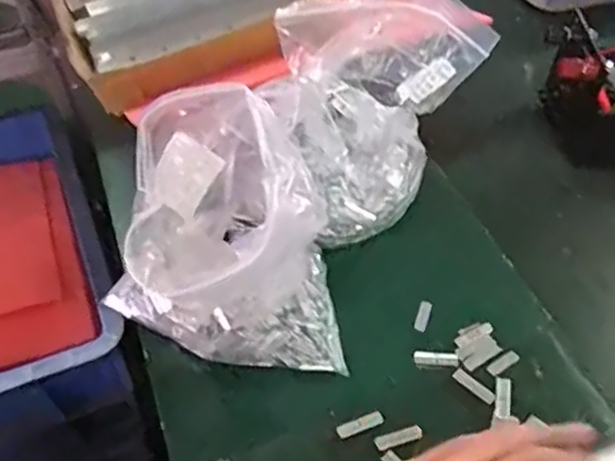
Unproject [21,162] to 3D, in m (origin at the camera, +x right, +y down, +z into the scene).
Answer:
(-0.405, -0.097, 0.890)

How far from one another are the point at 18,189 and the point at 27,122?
0.393 ft

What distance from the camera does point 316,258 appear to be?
45.4cm

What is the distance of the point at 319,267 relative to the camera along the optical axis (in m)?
0.46

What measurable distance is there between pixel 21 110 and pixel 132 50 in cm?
33.2

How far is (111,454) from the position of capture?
2.530ft

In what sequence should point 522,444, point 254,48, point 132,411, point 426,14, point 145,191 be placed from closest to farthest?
point 522,444
point 145,191
point 426,14
point 254,48
point 132,411

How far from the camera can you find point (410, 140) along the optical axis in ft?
1.49

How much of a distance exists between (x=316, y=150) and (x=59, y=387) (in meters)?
0.38

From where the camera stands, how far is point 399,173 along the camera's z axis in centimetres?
44.4

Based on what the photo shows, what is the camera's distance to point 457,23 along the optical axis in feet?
1.49

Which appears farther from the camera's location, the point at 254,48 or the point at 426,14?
the point at 254,48

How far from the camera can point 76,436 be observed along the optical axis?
2.368ft

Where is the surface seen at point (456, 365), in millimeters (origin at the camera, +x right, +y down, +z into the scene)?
(104, 94, 438)

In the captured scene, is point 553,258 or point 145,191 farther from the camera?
point 553,258

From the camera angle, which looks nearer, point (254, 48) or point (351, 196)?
point (351, 196)

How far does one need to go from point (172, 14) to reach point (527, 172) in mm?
357

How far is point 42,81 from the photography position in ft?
2.59

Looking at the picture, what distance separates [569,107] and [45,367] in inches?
21.37

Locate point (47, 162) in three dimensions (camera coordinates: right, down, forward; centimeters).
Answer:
(-37.9, -9.8, 91.6)

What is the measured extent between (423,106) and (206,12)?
0.756 feet

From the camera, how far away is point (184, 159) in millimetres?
420

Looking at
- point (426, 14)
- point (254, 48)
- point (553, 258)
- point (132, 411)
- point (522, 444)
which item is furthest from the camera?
point (132, 411)
